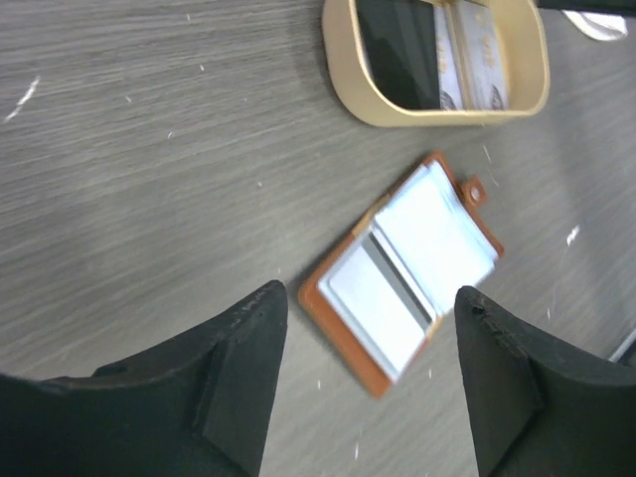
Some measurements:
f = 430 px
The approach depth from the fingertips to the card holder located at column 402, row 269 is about 10 centimeters.
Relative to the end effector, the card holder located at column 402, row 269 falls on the right.
